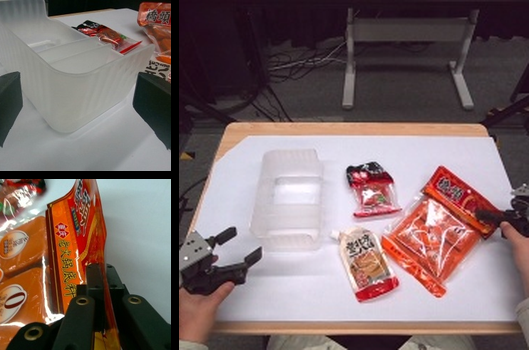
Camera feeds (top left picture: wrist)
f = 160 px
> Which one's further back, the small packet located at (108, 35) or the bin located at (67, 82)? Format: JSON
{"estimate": "small packet"}
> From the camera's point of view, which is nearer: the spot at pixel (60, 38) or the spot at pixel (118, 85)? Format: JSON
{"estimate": "spot at pixel (118, 85)"}
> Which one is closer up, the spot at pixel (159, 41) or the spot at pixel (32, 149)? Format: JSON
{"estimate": "spot at pixel (32, 149)"}
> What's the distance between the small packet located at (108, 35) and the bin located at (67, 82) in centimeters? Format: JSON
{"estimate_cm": 28.7}
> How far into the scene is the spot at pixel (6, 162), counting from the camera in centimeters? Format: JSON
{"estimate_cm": 14.0}
